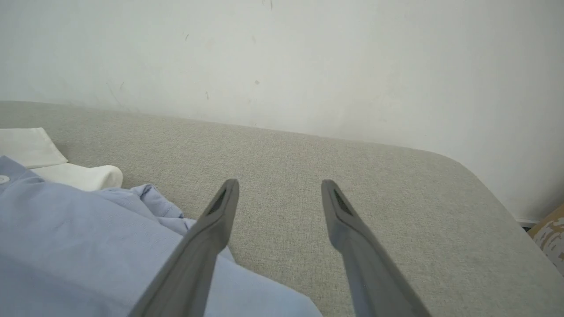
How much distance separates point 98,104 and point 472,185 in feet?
2.934

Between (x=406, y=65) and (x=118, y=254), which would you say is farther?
(x=406, y=65)

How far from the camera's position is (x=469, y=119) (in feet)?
1.650

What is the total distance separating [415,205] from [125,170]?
1.226 feet

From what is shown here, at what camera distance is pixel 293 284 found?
18.5cm

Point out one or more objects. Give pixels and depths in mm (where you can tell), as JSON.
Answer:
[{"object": "cardboard box", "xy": [548, 233]}, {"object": "cloth", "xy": [87, 238], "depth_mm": 160}]

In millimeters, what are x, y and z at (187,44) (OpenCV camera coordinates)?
(-204, -251, 474)

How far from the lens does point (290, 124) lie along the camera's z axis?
0.571 metres

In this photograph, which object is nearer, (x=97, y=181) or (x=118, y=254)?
(x=118, y=254)

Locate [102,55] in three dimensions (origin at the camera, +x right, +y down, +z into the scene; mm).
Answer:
(-433, -249, 512)

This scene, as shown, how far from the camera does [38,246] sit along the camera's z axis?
0.482 feet

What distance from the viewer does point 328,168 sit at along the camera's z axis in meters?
0.324

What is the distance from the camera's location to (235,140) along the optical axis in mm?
369

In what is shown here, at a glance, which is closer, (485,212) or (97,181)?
(97,181)

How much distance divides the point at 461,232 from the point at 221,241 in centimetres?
30.3

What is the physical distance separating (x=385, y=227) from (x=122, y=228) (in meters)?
0.256

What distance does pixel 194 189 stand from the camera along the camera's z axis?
0.836 feet

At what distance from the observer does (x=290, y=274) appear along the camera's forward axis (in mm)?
191
